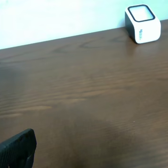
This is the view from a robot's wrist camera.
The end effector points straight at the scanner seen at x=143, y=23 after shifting 0.11 meters to the right and 0.04 meters up.
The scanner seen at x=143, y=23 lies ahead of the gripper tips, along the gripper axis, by 0.40 meters.
